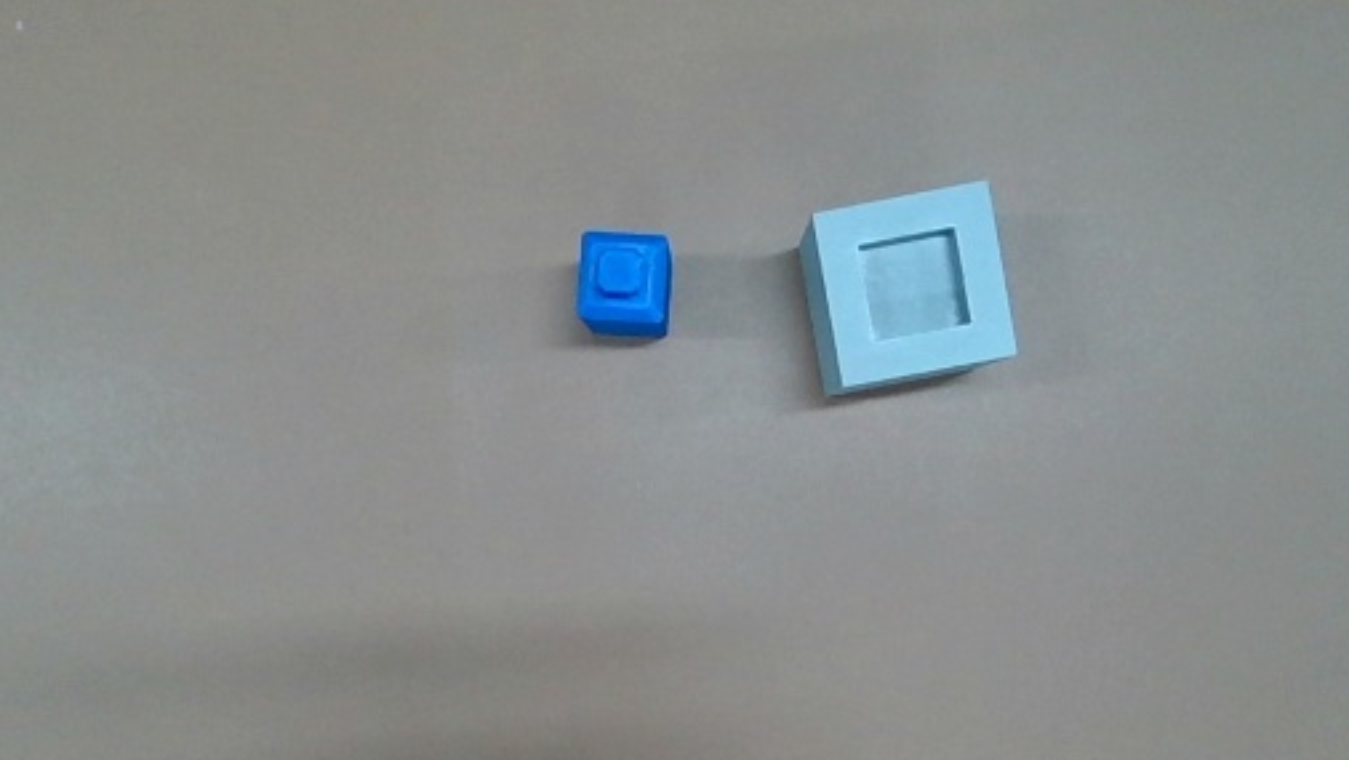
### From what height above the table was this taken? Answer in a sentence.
The camera is at 60.7 centimetres.

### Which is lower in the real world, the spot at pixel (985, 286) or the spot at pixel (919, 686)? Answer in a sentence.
It's the spot at pixel (919, 686).

